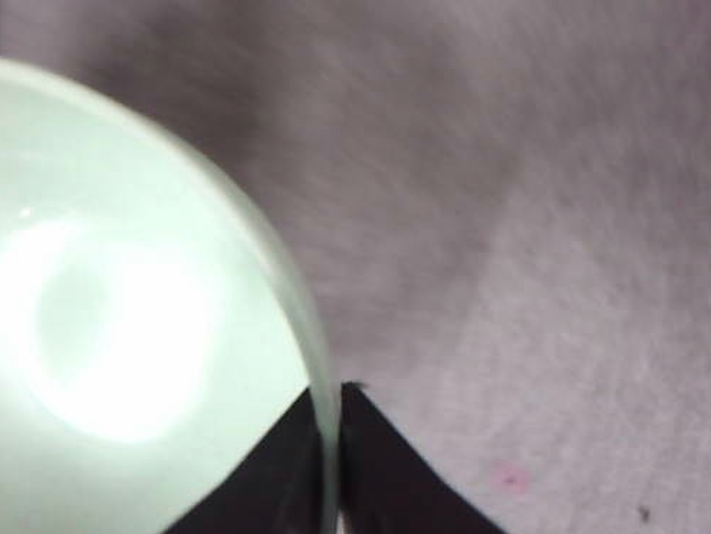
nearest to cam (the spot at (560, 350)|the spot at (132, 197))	The spot at (132, 197).
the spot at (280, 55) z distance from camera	186 millimeters.
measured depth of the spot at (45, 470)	158 millimeters.
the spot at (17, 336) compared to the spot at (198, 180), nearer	The spot at (198, 180).
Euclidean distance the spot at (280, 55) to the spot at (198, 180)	93 millimeters.
